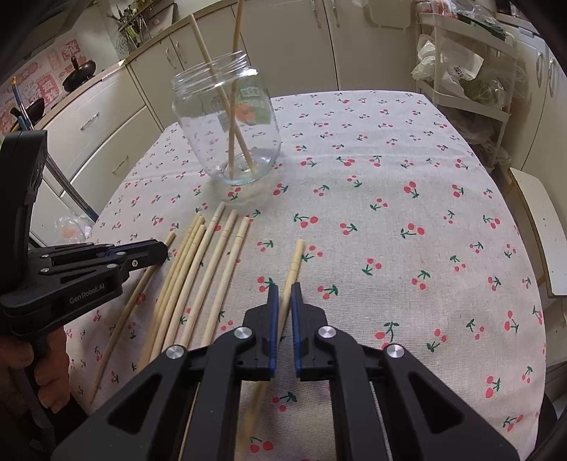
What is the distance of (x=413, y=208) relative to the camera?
0.146 metres

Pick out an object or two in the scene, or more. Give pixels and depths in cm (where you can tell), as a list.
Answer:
- separate chopstick (295, 262): 14.2 cm
- stool (542, 227)

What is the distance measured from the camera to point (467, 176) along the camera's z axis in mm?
147

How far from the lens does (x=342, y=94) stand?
0.286m

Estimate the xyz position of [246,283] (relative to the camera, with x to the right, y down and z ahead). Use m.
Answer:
(-0.026, 0.030, 0.143)

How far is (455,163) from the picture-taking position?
0.160 meters

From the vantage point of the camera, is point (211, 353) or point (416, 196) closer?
point (211, 353)

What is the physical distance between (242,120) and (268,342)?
15.9cm

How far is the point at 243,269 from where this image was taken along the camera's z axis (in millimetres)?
150

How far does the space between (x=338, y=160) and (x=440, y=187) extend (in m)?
0.099

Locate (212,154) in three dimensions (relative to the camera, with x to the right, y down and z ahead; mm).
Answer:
(-65, -74, 177)

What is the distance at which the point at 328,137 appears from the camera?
223 millimetres

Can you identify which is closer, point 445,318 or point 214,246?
point 445,318

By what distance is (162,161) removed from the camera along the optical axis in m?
0.288

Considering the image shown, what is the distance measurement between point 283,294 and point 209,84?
6.11 inches

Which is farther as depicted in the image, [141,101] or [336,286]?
[141,101]

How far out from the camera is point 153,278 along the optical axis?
0.532 feet

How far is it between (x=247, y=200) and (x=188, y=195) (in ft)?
0.252
